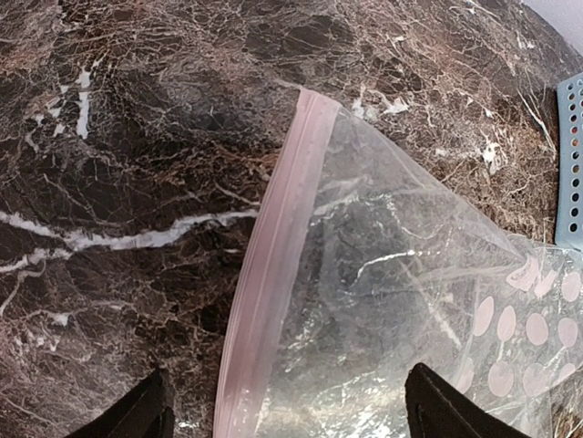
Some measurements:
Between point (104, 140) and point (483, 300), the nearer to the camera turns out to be point (104, 140).
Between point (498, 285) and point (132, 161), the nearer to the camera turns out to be point (132, 161).
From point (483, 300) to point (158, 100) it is twenty-three centimetres.
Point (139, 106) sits fourteen centimetres from the camera.
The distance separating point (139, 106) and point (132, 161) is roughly three centimetres.
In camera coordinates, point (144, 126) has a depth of fourteen centimetres.
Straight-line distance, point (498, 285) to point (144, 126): twenty-four centimetres.
